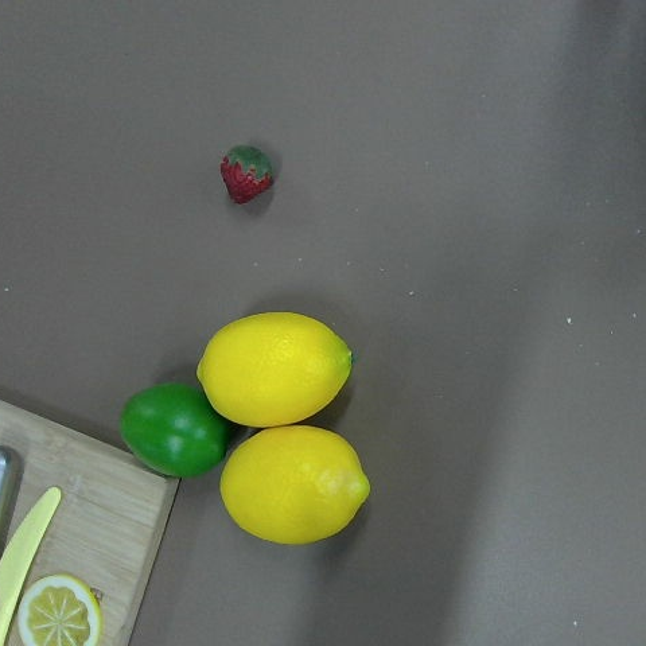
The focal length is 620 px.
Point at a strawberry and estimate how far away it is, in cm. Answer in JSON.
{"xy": [245, 167], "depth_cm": 38.6}
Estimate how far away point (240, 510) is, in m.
0.344
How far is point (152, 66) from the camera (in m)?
0.435
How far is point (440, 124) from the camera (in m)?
0.394
